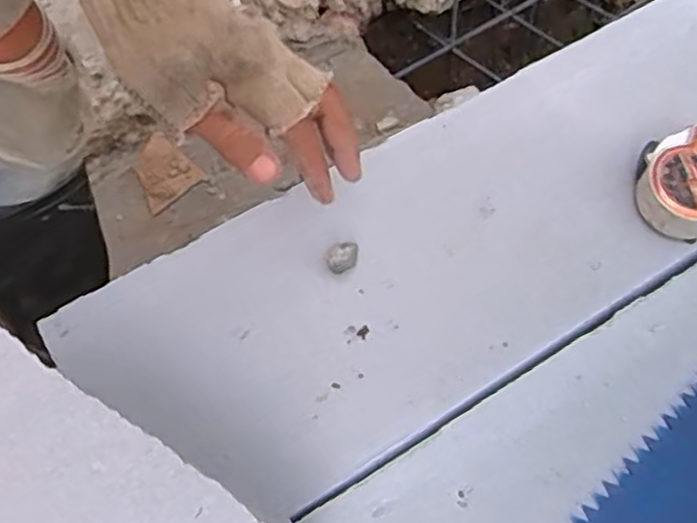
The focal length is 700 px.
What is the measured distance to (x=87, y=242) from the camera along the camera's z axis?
663 millimetres

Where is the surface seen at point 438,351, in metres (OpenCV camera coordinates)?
(0.061, 0.060, 0.458)

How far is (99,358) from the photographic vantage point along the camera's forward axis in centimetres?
46.5

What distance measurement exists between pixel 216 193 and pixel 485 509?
108.5 cm

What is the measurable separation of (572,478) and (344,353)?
0.164 m

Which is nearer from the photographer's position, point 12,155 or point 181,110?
point 181,110

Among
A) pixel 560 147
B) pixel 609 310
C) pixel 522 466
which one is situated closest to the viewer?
pixel 522 466

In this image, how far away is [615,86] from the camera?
1.777 ft

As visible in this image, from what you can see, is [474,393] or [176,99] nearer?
[176,99]

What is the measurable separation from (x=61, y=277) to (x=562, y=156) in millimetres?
453

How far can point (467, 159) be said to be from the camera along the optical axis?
0.524m

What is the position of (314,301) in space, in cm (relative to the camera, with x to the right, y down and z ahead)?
(-2.1, 2.8, 47.4)

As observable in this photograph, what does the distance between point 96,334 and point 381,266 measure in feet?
0.630

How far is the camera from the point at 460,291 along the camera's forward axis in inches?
18.75

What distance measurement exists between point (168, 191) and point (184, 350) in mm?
1002

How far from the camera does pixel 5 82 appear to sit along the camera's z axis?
0.467 meters

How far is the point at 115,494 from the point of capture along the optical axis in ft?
1.068

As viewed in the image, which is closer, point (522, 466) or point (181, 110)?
point (181, 110)

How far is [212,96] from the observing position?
374mm

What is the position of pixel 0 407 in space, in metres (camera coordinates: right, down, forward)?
(-0.165, 0.071, 0.347)

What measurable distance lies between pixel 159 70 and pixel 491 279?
0.246 metres

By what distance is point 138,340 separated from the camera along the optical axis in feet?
1.538

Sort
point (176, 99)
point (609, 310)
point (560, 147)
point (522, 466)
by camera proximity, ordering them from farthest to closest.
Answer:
1. point (560, 147)
2. point (609, 310)
3. point (522, 466)
4. point (176, 99)
